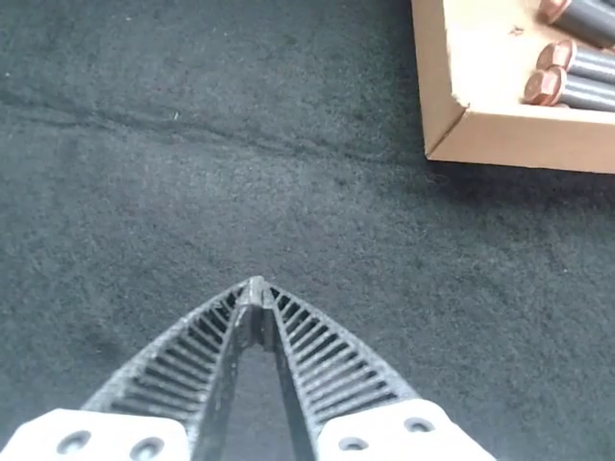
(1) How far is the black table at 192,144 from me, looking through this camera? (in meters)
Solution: Estimated at 0.185 m.
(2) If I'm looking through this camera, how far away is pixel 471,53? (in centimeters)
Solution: 21.5 cm from the camera.
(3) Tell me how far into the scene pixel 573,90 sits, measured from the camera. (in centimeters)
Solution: Roughly 19.5 cm.
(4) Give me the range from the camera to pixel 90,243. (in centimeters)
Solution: Approximately 16.5 cm.
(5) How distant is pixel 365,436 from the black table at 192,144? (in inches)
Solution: Best guess: 5.6 in.
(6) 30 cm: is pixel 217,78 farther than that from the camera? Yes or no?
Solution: no
